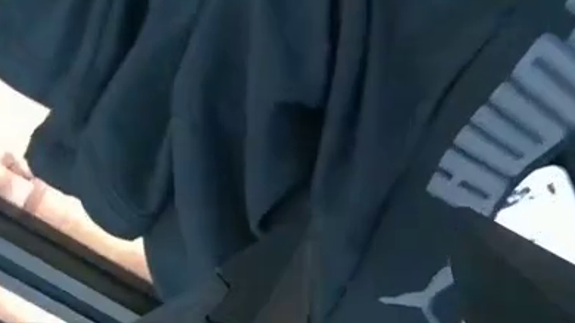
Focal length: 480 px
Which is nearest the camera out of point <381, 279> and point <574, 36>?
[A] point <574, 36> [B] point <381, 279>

[A]

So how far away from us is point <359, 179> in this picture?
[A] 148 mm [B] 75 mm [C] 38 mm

[A]

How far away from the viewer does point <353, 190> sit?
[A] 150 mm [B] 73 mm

[A]

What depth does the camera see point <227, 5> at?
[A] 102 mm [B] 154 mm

[B]

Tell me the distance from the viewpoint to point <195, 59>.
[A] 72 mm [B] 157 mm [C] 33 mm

[B]

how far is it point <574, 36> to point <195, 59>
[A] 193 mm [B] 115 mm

[B]

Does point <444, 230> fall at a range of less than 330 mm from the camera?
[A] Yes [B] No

[A]

